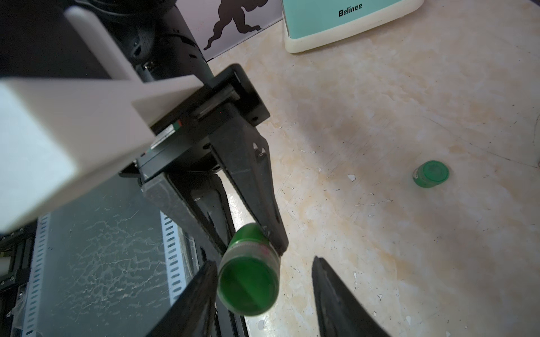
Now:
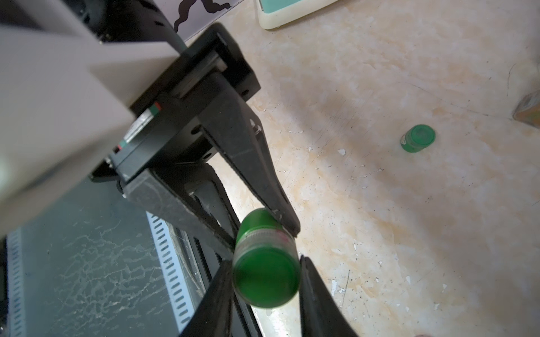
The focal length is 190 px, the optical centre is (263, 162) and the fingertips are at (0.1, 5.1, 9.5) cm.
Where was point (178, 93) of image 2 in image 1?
[197, 114]
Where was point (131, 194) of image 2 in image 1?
[147, 191]
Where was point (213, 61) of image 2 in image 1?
[229, 92]
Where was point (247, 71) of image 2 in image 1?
[257, 102]
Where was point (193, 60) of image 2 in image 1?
[212, 91]
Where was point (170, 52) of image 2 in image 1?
[196, 83]
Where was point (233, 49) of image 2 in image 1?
[245, 85]
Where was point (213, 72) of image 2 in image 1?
[227, 102]
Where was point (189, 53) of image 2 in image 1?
[211, 85]
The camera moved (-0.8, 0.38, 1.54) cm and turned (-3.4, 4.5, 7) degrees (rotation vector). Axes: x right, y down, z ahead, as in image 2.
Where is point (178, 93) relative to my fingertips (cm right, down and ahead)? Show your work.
In image 1: (197, 114)
Lens distortion: small, but non-square pixels can throw off triangulation
Depth ≈ 9.1 cm
Right of the camera ≈ -4.1 cm
Down from the camera ≈ -3.1 cm
From the fingertips = (right, down, depth) - fingertips = (-4.1, -3.1, 9.1) - (0.1, 5.1, 9.5) = (-4.2, -8.2, -0.4) cm
If I closed now, would that point be between the fingertips? no
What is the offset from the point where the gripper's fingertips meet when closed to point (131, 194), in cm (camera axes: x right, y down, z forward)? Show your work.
In image 1: (147, 191)
Lens distortion: small
Corrected for the turn = (147, 191) rotated by (3.4, -4.5, -7) degrees = (131, 196)
Shift in y = 196 - 194 = 2 px, too small to triangulate
Depth ≈ 9.1 cm
Right of the camera = (x - centre x) × depth / focal length = (131 - 263) × 9.1 / 190 = -6.3 cm
Down from the camera = (y - centre y) × depth / focal length = (194 - 162) × 9.1 / 190 = 1.5 cm
From the fingertips = (right, down, depth) - fingertips = (-6.3, 1.5, 9.1) - (0.1, 5.1, 9.5) = (-6.4, -3.6, -0.4) cm
If I closed now, would that point be between the fingertips? no
